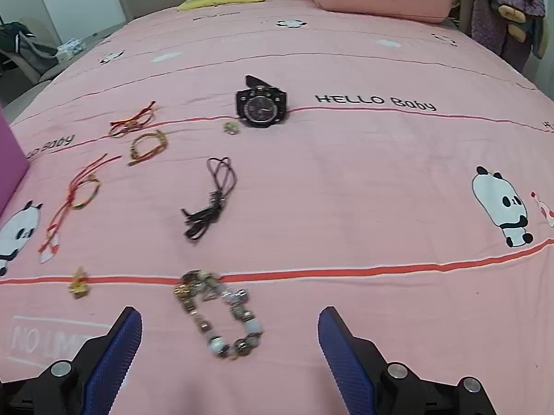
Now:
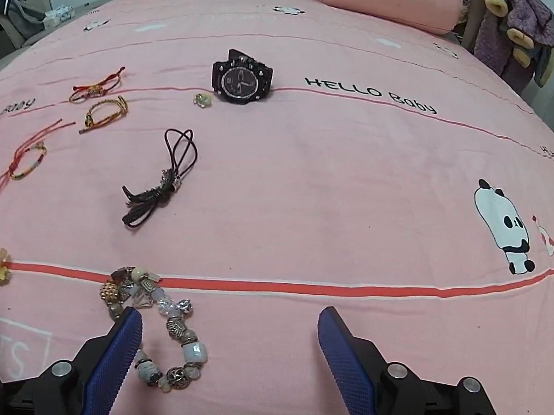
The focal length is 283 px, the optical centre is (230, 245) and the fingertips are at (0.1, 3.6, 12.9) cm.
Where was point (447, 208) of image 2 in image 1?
[447, 197]
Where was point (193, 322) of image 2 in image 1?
[250, 305]
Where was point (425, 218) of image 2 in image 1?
[427, 208]
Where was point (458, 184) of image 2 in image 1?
[458, 174]
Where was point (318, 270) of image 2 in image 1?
[341, 258]
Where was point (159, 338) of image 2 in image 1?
[225, 320]
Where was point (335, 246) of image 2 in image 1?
[352, 239]
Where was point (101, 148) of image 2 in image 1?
[152, 178]
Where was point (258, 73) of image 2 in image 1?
[275, 99]
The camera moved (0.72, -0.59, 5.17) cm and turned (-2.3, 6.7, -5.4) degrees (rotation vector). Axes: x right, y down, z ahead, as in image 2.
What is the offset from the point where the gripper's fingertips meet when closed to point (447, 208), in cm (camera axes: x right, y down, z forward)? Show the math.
In image 1: (447, 197)
Lens distortion: too large to triangulate
Depth by eye ≈ 18.7 cm
Right of the camera ≈ 18.5 cm
Down from the camera ≈ -3.2 cm
From the fingertips = (right, down, depth) − fingertips = (18.5, -3.2, 18.7) − (0.1, 3.6, 12.9) = (18.4, -6.8, 5.8) cm
If I closed now, would that point be between the fingertips? no
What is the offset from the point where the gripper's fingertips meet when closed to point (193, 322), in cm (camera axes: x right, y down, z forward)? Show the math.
In image 1: (250, 305)
Lens distortion: small
Without the rotation = (250, 305) rotated by (2.3, -6.7, 5.4) degrees = (212, 293)
Shift in y = 293 − 322 = -29 px
Pixels from centre = 293 − 245 = 48 px
Depth = (focal length × move down − pixels from centre × move ahead) / shift = (283 × (-0.59) − 48 × 5.17) / (-29) = (-166.97 − 248.16) / (-29) = -415.13 / (-29) = 14.3 cm
Right of the camera = (x − centre x) × depth / focal length = (193 − 230) × 14.3 / 283 = -1.9 cm
Down from the camera = (y − centre y) × depth / focal length = (322 − 245) × 14.3 / 283 = 3.9 cm
From the fingertips = (right, down, depth) − fingertips = (-1.9, 3.9, 14.3) − (0.1, 3.6, 12.9) = (-2.0, 0.3, 1.4) cm
If I closed now, would that point be between the fingertips? maybe
